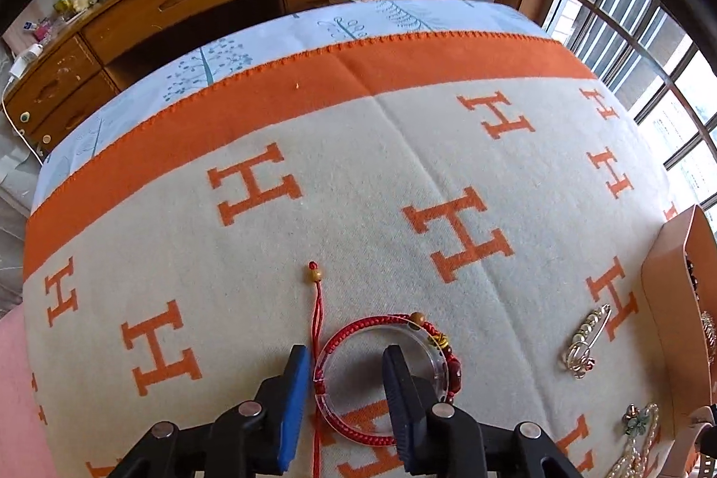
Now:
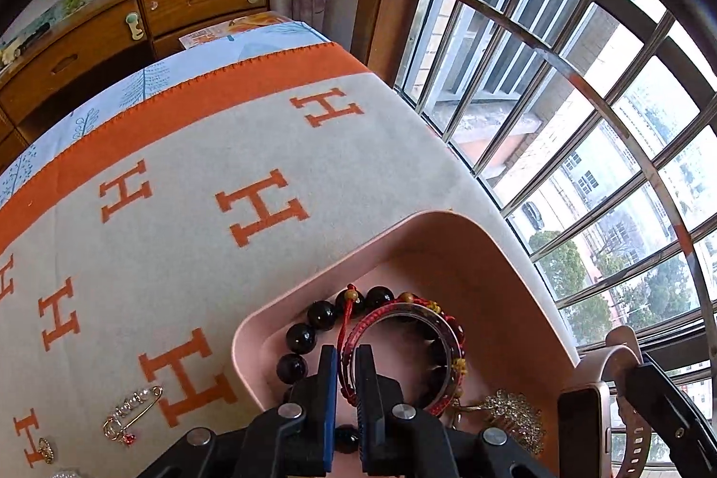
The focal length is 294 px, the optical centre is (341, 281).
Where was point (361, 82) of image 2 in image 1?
[602, 88]
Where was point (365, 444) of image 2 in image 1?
on the gripper
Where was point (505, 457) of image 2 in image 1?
on the gripper
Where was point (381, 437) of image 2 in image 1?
on the gripper
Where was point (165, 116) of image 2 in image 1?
[486, 58]
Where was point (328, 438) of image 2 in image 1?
on the gripper
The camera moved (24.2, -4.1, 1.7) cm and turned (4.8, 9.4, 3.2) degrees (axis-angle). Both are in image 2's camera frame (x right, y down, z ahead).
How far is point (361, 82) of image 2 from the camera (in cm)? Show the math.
Same point in image 1: (602, 88)
Lens distortion: too large to triangulate
Depth ≈ 22.6 cm
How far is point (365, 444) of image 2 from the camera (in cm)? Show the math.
Same point in image 1: it moves with the camera, so can't triangulate
Depth ≈ 6.8 cm
